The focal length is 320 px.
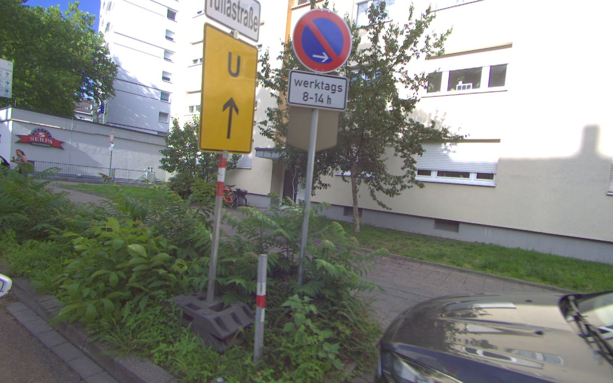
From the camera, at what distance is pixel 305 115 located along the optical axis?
3.03 metres

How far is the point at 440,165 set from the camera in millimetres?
10481

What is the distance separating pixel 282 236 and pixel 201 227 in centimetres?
225

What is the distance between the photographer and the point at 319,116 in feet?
10.1

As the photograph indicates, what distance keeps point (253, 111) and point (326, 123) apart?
2.41ft

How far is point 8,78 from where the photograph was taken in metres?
8.78

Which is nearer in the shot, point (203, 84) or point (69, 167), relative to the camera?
point (203, 84)

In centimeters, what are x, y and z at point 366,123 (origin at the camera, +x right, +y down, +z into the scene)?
(57, -73, 311)

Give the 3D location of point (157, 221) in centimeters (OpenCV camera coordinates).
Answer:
(-198, 28, 417)

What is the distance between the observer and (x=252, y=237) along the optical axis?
792 cm

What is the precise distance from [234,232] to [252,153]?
19.3 ft

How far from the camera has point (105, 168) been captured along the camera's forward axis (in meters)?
25.9

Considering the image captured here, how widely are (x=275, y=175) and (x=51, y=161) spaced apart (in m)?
19.2

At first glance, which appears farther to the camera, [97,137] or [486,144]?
[97,137]

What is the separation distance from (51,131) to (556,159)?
2935cm

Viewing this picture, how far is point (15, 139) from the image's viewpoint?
70.0 feet

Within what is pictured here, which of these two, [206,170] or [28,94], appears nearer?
[206,170]

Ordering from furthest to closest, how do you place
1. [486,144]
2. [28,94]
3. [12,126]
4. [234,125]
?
[28,94], [12,126], [486,144], [234,125]

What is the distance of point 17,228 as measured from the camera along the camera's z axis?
15.3ft

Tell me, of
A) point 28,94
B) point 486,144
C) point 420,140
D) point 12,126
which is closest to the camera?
point 420,140

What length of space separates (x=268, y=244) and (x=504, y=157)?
24.0 ft

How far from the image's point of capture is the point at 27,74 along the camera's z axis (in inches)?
1016

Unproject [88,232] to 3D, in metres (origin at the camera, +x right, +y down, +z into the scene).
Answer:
(-3.50, 0.50, 5.02)
